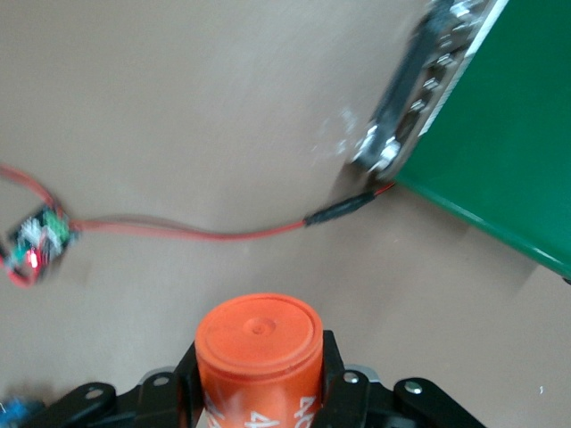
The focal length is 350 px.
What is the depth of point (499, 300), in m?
0.300
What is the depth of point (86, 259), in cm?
29.0
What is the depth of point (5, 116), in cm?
26.3
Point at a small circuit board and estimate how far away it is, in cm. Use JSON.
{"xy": [36, 241], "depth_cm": 27.4}
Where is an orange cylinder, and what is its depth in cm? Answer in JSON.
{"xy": [259, 357], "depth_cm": 11.1}
